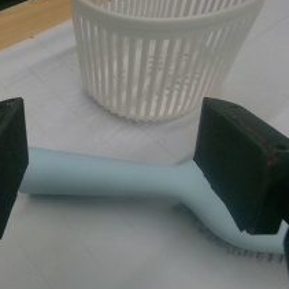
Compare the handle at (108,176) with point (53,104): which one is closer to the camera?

The handle at (108,176).

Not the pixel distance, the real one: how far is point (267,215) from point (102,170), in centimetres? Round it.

~11 cm.

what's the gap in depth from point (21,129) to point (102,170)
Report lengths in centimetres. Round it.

~8 cm.

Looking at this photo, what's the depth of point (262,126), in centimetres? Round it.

~9 cm.

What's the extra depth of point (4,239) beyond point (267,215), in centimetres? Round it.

~9 cm.

